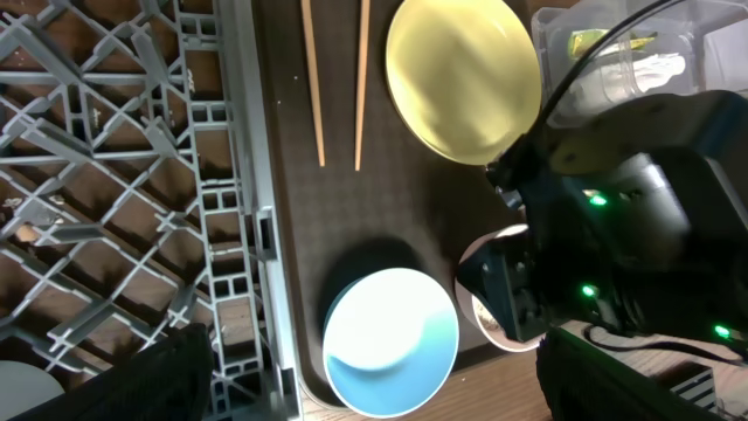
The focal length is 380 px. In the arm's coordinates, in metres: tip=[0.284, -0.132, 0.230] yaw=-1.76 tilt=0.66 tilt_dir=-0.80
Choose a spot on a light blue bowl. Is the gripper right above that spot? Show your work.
Light blue bowl: pixel (390, 339)
Spot straight below the gripper: (278, 282)
Offset right in the picture ≈ 0.120 m
Offset up in the picture ≈ -0.067 m
Picture right, in the arm's axes = (cos(yaw), sin(yaw)) = (cos(-1.76), sin(-1.76)) = (-0.188, -0.982)
Picture up, in the arm's axes = (-sin(yaw), cos(yaw)) = (0.982, -0.188)
Move = offset right × picture right + offset up × picture up = 0.120 × (-0.188, -0.982) + (-0.067) × (0.982, -0.188) = (-0.088, -0.105) m
Goal = tip + move = (0.284, -0.132) + (-0.088, -0.105) = (0.196, -0.237) m
Distance to move = √((-0.088)² + (-0.105)²) = 0.137 m
Lined up (within 0.02 m)? 0.137 ≥ 0.02, so no
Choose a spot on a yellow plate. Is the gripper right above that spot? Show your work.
Yellow plate: pixel (463, 70)
Spot straight below the gripper: (278, 282)
Offset right in the picture ≈ 0.197 m
Offset up in the picture ≈ 0.201 m
Picture right, in the arm's axes = (cos(yaw), sin(yaw)) = (cos(-1.76), sin(-1.76)) = (-0.188, -0.982)
Picture up, in the arm's axes = (-sin(yaw), cos(yaw)) = (0.982, -0.188)
Move = offset right × picture right + offset up × picture up = 0.197 × (-0.188, -0.982) + 0.201 × (0.982, -0.188) = (0.160, -0.231) m
Goal = tip + move = (0.284, -0.132) + (0.160, -0.231) = (0.444, -0.363) m
Distance to move = √(0.160² + (-0.231)²) = 0.281 m
Lined up (within 0.02 m)? 0.281 ≥ 0.02, so no
